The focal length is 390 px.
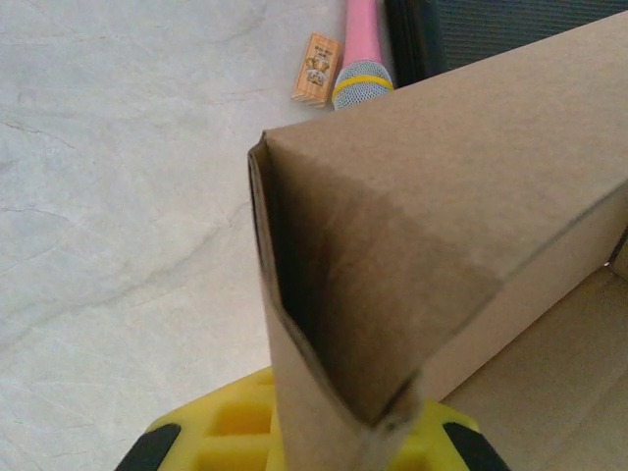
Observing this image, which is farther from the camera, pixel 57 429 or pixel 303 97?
pixel 303 97

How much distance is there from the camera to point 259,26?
33.9cm

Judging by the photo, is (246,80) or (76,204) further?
(246,80)

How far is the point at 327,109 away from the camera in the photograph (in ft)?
1.12

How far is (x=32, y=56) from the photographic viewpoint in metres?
0.29

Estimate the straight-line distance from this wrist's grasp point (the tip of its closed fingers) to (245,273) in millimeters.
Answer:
223

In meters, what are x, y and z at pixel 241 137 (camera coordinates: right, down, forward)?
(-0.056, -0.083, 0.323)

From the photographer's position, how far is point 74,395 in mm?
270

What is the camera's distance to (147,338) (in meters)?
0.29

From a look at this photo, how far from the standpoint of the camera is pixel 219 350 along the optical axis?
29.8 centimetres

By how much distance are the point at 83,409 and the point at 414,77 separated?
36.2 centimetres

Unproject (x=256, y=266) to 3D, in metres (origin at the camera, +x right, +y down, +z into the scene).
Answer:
(-0.042, 0.024, 0.313)

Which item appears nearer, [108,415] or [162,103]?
[108,415]

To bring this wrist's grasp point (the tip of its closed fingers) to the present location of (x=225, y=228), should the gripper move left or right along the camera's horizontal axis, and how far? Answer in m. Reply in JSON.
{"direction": "left", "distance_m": 0.068}

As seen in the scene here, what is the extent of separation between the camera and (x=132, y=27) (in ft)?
1.02

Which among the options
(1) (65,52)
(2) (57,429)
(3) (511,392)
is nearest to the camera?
(3) (511,392)

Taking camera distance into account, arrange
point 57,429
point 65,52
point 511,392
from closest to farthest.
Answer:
point 511,392 < point 57,429 < point 65,52

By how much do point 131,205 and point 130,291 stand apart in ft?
0.22

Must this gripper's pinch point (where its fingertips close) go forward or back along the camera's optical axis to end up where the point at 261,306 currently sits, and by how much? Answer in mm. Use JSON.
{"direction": "forward", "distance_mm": 217}

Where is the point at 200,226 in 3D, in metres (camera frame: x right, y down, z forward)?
(-0.086, -0.008, 0.306)

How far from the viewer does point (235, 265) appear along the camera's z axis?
1.013 ft

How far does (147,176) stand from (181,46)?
11.5 cm

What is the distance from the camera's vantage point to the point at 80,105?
0.965 feet

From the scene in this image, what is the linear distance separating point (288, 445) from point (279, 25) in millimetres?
363

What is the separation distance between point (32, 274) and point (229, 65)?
0.22m

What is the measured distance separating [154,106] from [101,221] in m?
0.10

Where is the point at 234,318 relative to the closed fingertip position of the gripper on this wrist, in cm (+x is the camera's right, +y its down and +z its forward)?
(-5.9, 2.9, 21.1)
